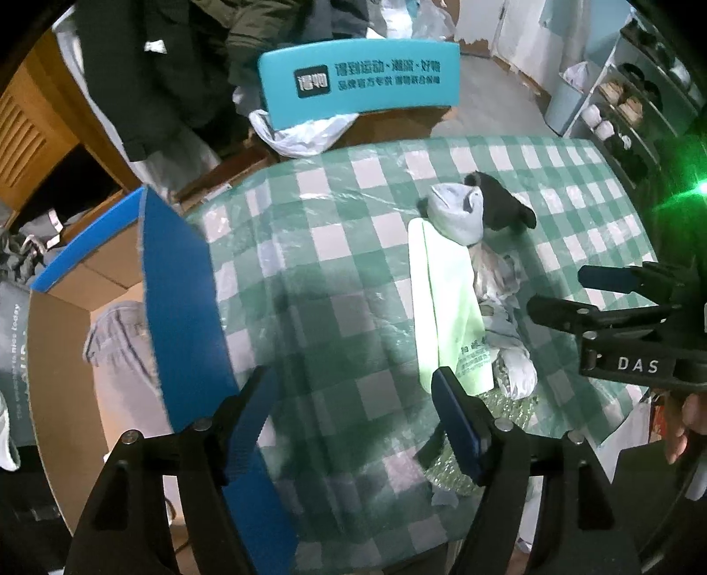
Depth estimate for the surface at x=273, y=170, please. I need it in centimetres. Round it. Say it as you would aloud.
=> Twenty-six centimetres
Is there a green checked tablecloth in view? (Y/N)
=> Y
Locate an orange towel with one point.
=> Orange towel not visible
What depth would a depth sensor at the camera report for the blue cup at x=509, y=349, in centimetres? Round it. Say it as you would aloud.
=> Blue cup not visible
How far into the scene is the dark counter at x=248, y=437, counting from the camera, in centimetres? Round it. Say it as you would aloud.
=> Not in frame
